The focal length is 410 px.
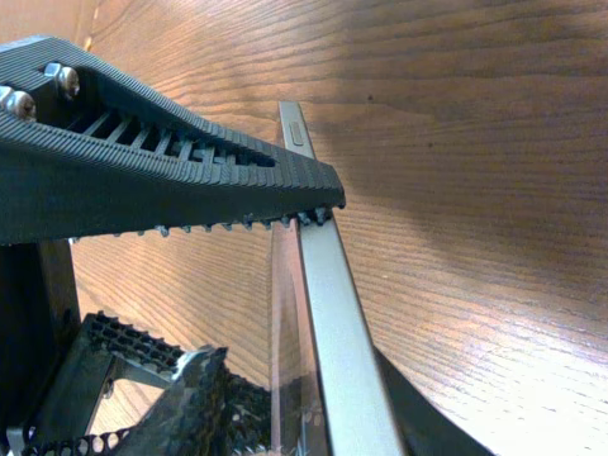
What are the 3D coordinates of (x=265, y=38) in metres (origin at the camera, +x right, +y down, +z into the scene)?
(-0.031, -0.153, 0.327)

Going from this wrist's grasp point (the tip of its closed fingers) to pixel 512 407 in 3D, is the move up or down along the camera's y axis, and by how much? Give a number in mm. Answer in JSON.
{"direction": "down", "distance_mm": 38}

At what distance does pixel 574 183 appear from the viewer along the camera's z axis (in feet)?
0.558

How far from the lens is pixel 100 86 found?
0.088m

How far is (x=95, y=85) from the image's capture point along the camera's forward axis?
0.087 m

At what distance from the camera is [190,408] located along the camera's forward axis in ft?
0.225

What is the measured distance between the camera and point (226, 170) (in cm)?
7.7

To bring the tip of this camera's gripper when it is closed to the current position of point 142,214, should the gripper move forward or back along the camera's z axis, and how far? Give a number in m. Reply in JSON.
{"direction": "back", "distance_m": 0.029}

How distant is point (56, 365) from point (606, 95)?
0.221 meters

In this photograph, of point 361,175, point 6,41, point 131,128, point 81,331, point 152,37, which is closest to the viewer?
point 131,128

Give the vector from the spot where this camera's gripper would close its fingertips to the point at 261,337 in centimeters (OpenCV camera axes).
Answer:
(-2.1, 4.1, 18.6)

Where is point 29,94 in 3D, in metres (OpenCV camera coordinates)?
(-0.047, -0.023, 0.067)

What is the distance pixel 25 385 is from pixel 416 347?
0.164 meters

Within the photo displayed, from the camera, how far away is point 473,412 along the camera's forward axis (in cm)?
18.3

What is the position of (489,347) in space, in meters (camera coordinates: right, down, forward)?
(0.079, 0.051, 0.183)

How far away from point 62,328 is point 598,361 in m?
0.187

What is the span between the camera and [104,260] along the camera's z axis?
19.51 inches

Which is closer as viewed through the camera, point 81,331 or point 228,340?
point 81,331

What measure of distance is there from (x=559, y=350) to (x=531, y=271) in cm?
3.1

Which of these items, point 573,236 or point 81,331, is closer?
point 81,331

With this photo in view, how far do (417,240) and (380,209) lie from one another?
1.11 inches

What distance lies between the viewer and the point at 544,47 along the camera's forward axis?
0.185 meters

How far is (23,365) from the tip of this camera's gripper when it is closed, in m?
0.072

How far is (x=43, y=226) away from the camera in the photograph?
0.059 m

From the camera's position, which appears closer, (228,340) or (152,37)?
(228,340)

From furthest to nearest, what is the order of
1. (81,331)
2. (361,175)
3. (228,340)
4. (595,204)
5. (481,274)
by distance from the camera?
1. (228,340)
2. (361,175)
3. (481,274)
4. (595,204)
5. (81,331)

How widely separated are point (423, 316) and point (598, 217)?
0.082 m
